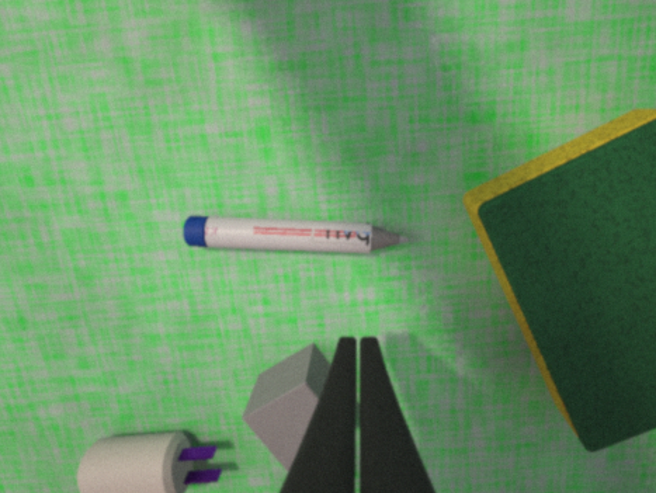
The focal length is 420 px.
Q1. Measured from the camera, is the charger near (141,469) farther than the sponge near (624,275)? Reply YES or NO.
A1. YES

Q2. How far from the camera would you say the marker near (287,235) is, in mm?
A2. 163 millimetres

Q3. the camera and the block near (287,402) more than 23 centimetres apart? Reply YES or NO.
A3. NO

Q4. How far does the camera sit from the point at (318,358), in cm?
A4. 18.3 centimetres

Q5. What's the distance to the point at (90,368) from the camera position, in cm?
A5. 20.1 centimetres

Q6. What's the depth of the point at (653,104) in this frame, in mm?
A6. 150 millimetres

